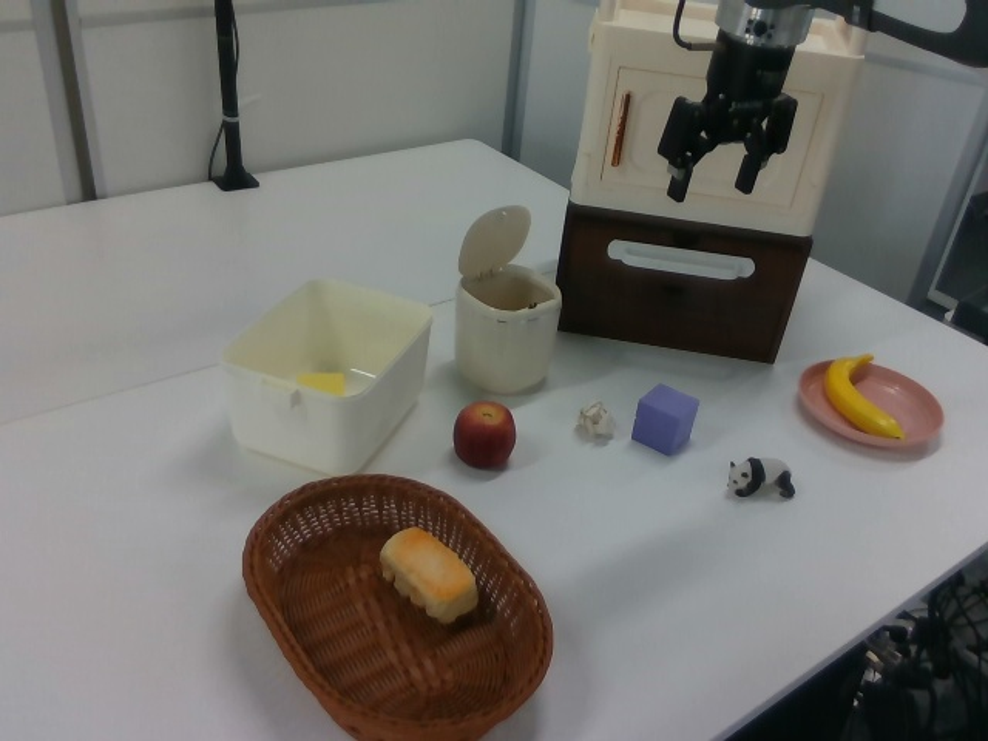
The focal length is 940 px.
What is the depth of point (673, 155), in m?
0.93
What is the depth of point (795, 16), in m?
0.85
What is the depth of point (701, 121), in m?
0.94
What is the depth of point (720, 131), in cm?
92.7
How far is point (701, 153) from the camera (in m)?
0.94
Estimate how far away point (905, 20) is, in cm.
65.0
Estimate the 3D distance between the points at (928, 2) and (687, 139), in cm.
30.5
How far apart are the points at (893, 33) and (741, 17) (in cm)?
22.1
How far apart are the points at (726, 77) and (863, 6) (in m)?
0.23
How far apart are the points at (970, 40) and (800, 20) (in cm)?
25.6
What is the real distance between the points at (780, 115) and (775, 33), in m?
0.12
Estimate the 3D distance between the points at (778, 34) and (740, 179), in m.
0.19
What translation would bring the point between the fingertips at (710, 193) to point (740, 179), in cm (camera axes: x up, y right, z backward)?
1.9, 3.6, -1.9
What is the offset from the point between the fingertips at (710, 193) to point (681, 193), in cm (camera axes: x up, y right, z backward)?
-0.6, -3.8, 3.3
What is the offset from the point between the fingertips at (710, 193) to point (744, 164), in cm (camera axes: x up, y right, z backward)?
3.3, 3.8, -0.9
